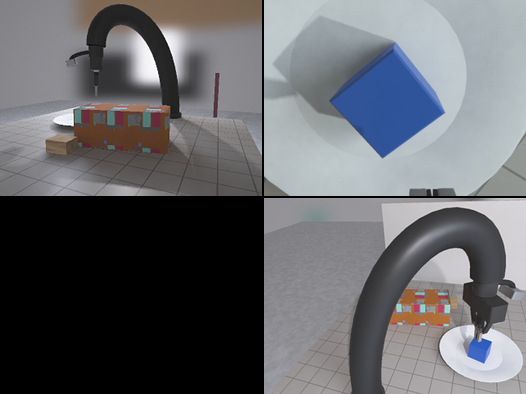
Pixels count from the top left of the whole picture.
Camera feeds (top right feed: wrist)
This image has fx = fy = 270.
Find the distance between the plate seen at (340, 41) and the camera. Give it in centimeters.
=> 20.1 centimeters
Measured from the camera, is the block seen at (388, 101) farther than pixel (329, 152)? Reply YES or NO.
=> NO
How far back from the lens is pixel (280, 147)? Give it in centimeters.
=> 21.7 centimeters
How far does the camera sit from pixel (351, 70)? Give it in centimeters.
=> 20.7 centimeters
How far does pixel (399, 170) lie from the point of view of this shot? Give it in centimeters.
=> 22.7 centimeters
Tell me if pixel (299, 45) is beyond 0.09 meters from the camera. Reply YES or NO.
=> YES
